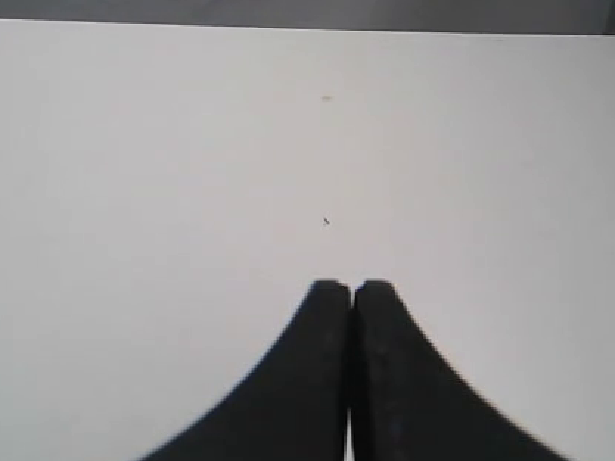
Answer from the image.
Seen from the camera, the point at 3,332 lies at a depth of 367 mm.
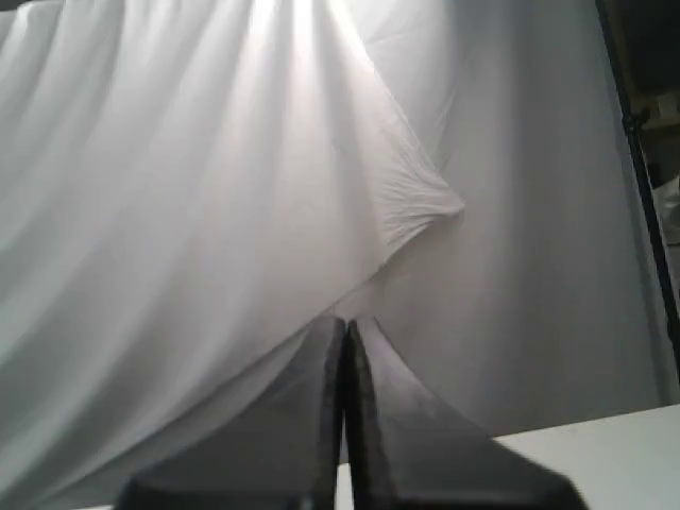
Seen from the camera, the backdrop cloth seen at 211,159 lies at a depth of 1161 mm.
